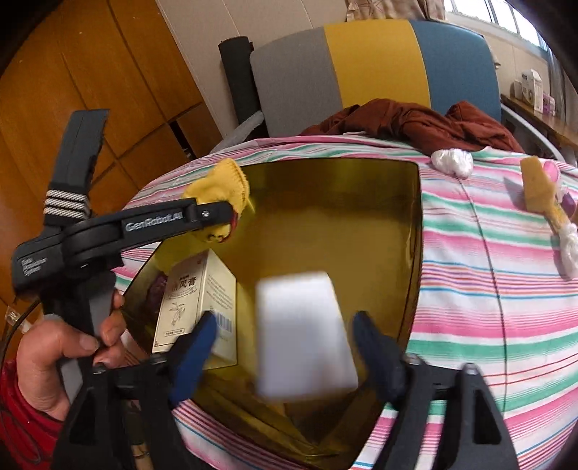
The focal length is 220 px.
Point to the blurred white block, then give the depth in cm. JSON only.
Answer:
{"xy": [303, 333], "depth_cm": 14.9}

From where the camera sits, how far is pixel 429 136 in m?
0.267

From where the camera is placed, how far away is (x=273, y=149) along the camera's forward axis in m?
0.457

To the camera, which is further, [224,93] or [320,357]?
[224,93]

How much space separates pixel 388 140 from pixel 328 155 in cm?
12.2

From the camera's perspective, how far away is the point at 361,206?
25.4cm

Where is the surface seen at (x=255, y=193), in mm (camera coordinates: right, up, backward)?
(-44, 95, -346)

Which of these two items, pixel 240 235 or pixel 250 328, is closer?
pixel 250 328

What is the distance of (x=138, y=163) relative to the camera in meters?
0.815

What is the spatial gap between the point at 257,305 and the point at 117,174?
37.28 inches

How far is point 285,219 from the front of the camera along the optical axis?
0.283 meters

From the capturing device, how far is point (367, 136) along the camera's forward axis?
0.376 m

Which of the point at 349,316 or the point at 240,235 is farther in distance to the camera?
the point at 240,235

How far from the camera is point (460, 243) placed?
0.172m

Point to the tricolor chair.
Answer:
(376,62)

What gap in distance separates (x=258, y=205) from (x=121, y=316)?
24.8 centimetres

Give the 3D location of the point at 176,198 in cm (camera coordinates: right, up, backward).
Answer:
(-26.1, 13.3, -48.6)

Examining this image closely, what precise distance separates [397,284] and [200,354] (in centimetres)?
16.6

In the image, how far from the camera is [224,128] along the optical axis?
4.273ft
